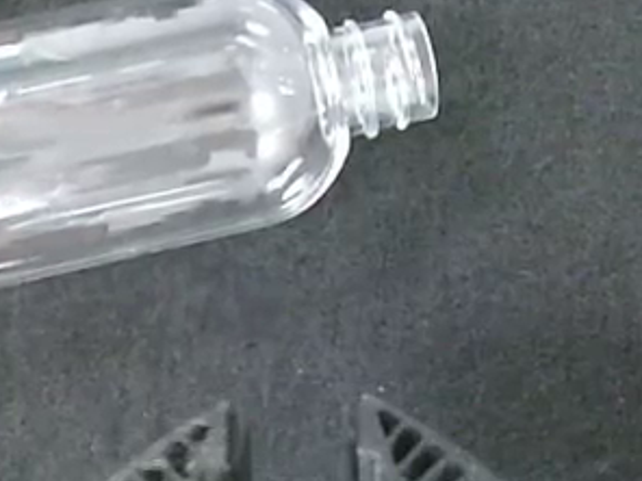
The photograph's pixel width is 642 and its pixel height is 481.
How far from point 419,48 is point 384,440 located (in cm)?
7.0

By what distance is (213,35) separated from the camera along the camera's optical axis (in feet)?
0.515

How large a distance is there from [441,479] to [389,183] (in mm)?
83

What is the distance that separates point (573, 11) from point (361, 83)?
0.060 metres

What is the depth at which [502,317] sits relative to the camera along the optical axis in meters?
0.183

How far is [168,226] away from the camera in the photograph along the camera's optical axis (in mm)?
163

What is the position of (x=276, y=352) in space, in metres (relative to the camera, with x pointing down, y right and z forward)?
(0.021, -0.008, 0.181)

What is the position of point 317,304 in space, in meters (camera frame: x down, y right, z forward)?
(0.012, -0.001, 0.184)

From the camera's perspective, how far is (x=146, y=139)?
15.5 centimetres

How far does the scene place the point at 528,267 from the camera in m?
0.185

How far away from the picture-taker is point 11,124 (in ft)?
0.501

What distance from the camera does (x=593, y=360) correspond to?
0.180m

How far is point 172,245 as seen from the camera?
0.171 m

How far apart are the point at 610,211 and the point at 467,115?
3.3 cm

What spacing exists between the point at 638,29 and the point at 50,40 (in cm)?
11.4

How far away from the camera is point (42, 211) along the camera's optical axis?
15.5 centimetres

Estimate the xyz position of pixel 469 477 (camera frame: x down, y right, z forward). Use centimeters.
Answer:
(2.8, 1.8, 11.4)

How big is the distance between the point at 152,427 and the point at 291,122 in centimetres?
6.2
